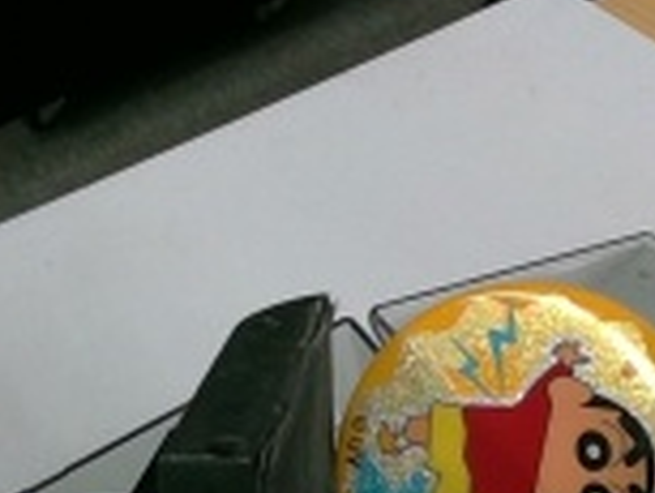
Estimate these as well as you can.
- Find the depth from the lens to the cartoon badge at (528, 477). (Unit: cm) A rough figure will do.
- About 8 cm.
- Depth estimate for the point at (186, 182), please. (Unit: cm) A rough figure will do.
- Somewhere near 39 cm.
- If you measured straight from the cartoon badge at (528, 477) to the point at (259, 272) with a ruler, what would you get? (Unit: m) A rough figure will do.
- 0.27 m or so.
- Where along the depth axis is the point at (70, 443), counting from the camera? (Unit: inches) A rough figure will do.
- About 12 in.
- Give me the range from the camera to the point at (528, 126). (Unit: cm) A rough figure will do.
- Close to 39 cm.
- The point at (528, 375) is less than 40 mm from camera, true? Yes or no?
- no
